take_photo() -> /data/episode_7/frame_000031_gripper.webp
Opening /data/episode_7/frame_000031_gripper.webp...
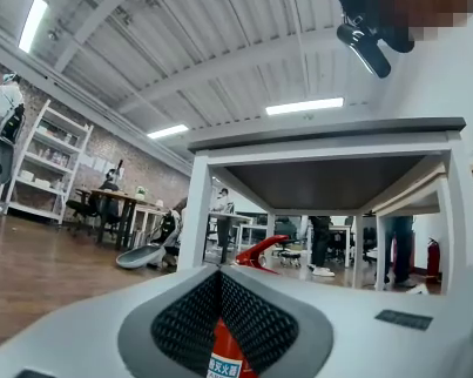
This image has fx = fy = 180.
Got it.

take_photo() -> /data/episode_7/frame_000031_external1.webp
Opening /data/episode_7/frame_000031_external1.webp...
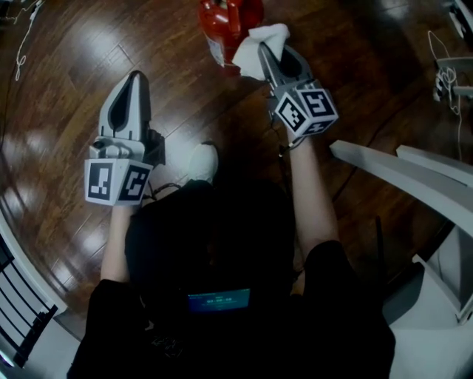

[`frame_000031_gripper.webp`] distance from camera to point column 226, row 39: 2.01 m
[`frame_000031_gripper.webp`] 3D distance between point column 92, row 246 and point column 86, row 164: 2.29 m
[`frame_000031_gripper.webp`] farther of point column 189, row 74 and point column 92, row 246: point column 189, row 74
